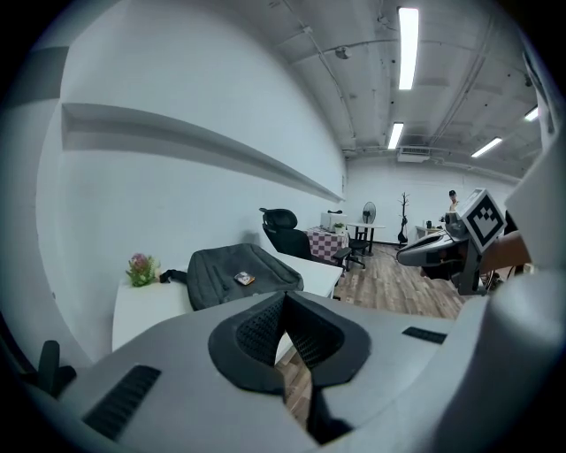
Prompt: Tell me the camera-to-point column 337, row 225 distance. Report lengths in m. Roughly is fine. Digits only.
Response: 1.81

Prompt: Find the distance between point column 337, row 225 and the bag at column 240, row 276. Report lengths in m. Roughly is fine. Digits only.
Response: 1.67

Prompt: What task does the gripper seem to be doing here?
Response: Possibly handling the backpack or the small item on it

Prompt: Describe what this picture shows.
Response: A fisheye view from a gripper shows a dark grey backpack with a small item on it, lying on a white table beside a plant in a large white-walled room with office chairs and a wood-look floor.

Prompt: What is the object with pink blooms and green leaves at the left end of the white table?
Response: A small flowering plant

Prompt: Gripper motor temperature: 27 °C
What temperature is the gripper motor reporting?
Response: The gripper motor is reporting 27 °C.

